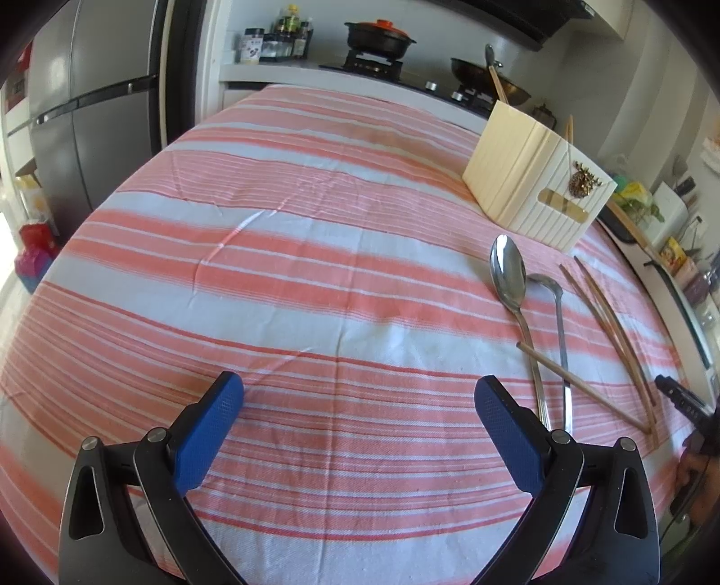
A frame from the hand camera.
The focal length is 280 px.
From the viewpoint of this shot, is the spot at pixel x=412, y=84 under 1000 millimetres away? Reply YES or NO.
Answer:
YES
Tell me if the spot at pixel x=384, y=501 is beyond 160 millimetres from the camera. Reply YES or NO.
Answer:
NO
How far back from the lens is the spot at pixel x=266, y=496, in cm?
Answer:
Looks like 8.2 centimetres.
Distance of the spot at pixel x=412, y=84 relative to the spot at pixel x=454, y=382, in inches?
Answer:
The distance is about 34.4 inches.
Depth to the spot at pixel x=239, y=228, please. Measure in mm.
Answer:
Depth: 169 millimetres.
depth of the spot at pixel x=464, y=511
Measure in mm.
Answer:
The depth is 91 millimetres.
